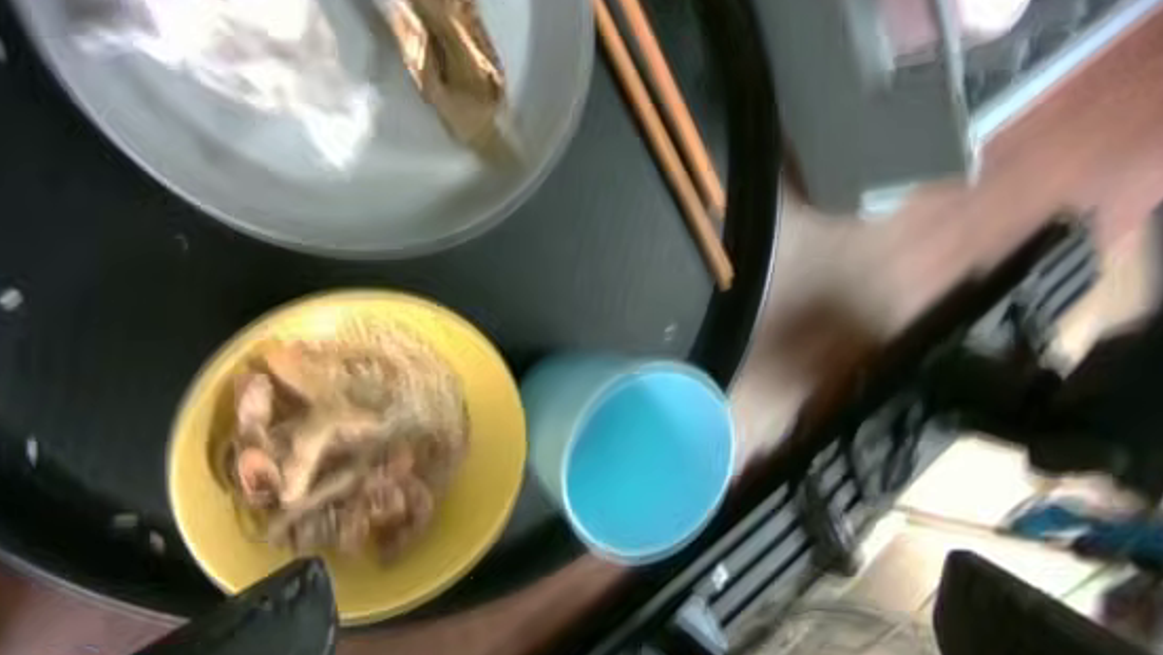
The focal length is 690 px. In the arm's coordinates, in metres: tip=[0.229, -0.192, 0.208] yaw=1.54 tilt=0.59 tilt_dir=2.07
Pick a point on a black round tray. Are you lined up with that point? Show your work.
Black round tray: pixel (140, 282)
Going straight down, the gripper lands at: (380, 354)
Offset right in the picture ≈ -0.077 m
Offset up in the picture ≈ 0.030 m
Picture right, in the arm's axes = (cos(yaw), sin(yaw)) = (cos(1.54), sin(1.54)) = (0.031, 1.000)
Picture up, in the arm's axes = (-sin(yaw), cos(yaw)) = (-1.000, 0.031)
Move = offset right × picture right + offset up × picture up = -0.077 × (0.031, 1.000) + 0.030 × (-1.000, 0.031) = (-0.032, -0.076) m
New position = tip + move = (0.229, -0.192) + (-0.032, -0.076) = (0.197, -0.268) m
Length of the move = √((-0.032)² + (-0.076)²) = 0.082 m
Lined up (within 0.02 m)? 0.082 ≥ 0.02, so no
